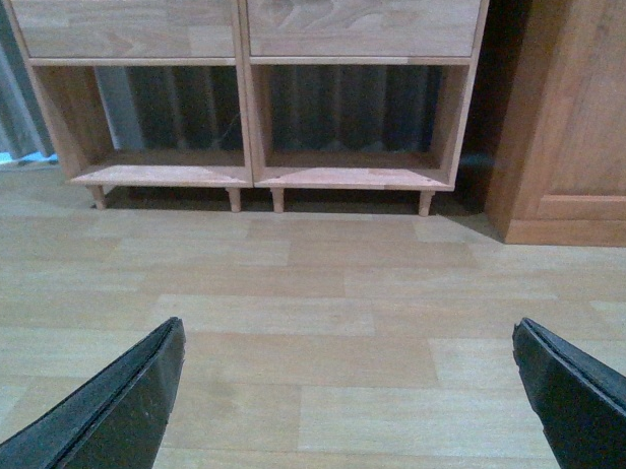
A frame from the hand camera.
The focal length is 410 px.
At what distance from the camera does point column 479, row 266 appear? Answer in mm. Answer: about 1021 mm
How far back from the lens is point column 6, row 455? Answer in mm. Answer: about 60 mm
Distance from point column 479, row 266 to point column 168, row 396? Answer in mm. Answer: about 1037 mm
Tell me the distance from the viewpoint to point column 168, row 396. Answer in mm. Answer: about 89 mm
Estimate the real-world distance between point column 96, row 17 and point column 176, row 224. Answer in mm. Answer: about 567 mm
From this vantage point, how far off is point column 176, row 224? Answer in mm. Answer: about 1219 mm
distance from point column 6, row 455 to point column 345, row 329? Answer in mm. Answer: about 805 mm
